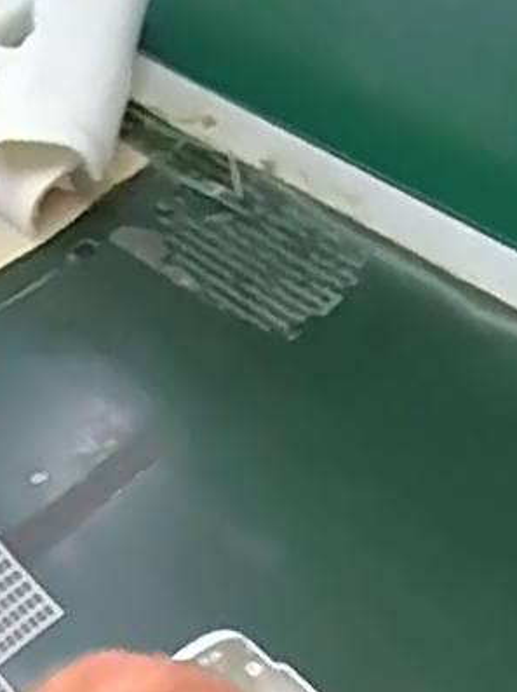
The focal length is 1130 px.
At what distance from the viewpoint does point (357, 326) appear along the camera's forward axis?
0.570 metres

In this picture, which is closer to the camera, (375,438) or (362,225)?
(375,438)

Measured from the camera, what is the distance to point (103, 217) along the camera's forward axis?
24.94 inches

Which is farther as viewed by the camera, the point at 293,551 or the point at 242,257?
the point at 242,257

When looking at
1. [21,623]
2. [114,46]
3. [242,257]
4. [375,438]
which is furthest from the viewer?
[114,46]

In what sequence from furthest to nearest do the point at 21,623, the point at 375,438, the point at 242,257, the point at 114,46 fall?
the point at 114,46 → the point at 242,257 → the point at 375,438 → the point at 21,623

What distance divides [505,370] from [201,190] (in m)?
0.204

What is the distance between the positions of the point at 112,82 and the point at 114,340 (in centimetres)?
17.8

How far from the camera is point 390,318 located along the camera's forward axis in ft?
1.871

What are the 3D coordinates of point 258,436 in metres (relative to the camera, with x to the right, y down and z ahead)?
(0.000, 0.042, 0.527)

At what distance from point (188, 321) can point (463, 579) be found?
18.6cm

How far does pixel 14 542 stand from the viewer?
49.0cm

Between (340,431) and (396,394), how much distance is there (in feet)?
0.105

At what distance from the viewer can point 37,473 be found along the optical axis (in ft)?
1.693

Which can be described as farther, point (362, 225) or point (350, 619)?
point (362, 225)

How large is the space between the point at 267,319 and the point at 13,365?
0.428 feet

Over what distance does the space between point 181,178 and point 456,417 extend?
0.729ft

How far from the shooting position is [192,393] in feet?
1.780

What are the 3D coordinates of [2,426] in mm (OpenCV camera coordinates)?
(-123, 38, 537)

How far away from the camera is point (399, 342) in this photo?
1.831 ft

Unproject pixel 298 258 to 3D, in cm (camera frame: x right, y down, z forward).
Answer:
(2.1, -4.6, 60.4)

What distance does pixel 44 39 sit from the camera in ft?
2.162

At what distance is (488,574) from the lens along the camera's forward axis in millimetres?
497
